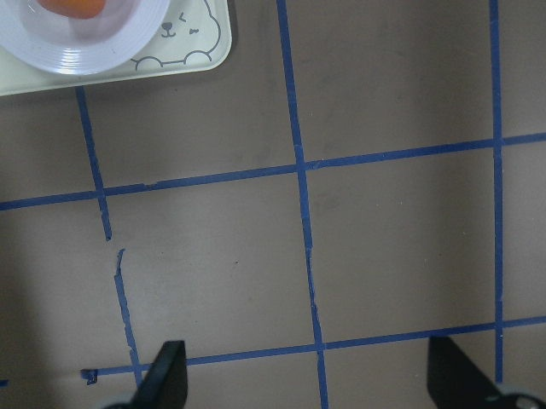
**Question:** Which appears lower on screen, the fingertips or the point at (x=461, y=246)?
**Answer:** the fingertips

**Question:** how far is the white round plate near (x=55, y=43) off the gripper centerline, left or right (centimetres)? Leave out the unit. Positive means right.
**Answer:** -25.8

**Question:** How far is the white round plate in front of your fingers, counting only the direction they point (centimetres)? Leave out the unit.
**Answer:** 30.0

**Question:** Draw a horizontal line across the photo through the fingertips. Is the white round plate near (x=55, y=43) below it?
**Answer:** no

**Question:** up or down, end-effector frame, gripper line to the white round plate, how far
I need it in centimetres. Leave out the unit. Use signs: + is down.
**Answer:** -21.2

